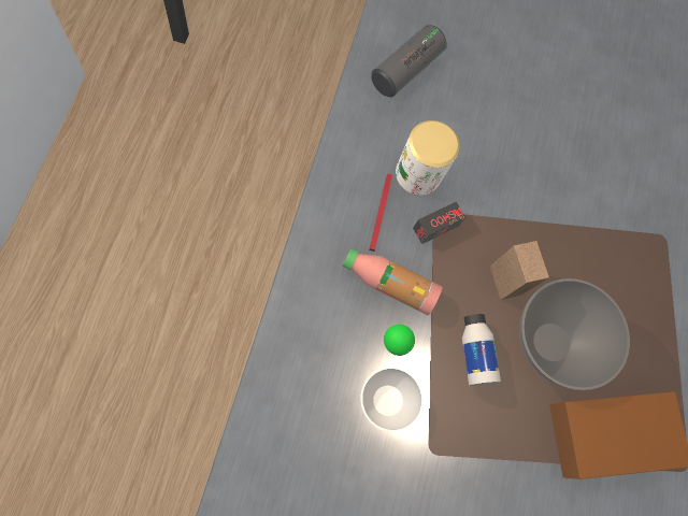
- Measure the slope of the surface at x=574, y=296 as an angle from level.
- 63 deg.
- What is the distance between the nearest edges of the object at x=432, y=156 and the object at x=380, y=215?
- 0.006m.
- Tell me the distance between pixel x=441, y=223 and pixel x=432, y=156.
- 0.104m.
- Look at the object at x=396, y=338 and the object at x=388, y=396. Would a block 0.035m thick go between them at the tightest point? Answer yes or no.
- No.
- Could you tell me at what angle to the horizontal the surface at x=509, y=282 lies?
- 90 deg.
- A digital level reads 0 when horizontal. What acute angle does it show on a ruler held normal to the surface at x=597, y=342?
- 35 deg.
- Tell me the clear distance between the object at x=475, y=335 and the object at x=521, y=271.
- 0.045m.
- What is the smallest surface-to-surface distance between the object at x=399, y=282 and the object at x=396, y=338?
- 0.029m.
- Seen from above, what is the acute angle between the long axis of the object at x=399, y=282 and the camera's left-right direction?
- 26 deg.
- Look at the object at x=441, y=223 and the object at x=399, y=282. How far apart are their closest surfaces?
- 0.056m.
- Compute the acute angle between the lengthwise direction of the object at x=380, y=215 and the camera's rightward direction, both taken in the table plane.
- 77 deg.
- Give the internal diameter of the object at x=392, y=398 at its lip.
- 0.082m.
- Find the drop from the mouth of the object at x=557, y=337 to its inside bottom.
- 0.078m.
